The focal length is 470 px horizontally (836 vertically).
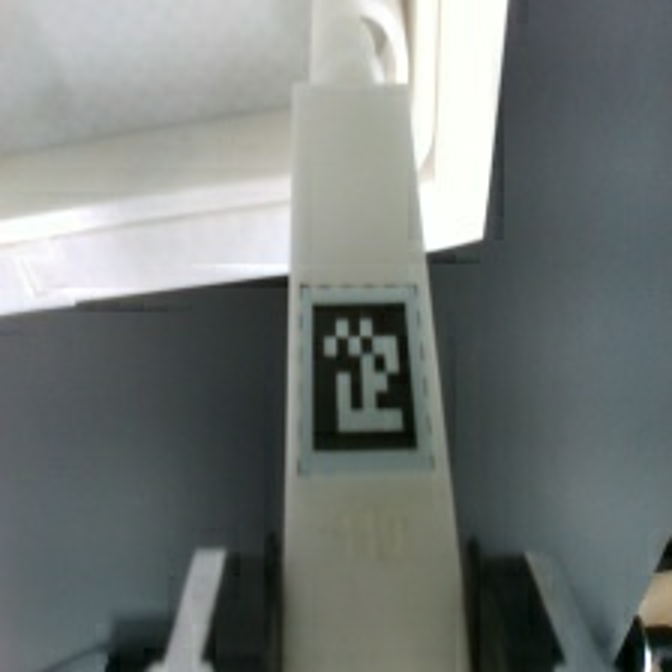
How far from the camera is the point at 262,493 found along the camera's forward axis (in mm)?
324

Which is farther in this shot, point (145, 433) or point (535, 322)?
point (145, 433)

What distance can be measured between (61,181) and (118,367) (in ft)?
0.30

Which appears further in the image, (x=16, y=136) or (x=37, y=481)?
(x=37, y=481)

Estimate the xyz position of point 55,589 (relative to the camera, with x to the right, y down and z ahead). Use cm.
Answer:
(-22.6, 11.5, 37.6)

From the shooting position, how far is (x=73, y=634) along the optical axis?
16.20 inches

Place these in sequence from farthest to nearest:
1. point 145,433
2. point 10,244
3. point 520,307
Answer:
point 145,433, point 520,307, point 10,244

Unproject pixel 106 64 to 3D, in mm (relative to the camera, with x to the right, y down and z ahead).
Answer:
(-91, -58, 185)

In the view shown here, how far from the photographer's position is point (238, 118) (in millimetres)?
192

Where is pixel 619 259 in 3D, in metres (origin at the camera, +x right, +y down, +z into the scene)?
(0.140, -0.020, 0.239)

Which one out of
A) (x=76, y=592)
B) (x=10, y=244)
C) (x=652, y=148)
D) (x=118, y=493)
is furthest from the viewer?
(x=76, y=592)

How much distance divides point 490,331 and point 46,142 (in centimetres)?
21.9

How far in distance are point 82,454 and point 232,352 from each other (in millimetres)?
117

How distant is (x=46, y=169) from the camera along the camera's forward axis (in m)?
0.19

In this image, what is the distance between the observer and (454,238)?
192 millimetres

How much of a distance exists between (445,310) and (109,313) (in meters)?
0.18

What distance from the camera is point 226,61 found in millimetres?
185

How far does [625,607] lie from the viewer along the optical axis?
40.7 centimetres

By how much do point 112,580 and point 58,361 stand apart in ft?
0.49

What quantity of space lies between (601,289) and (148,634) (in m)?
0.38

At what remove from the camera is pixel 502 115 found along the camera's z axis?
203 millimetres

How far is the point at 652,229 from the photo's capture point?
0.23 meters
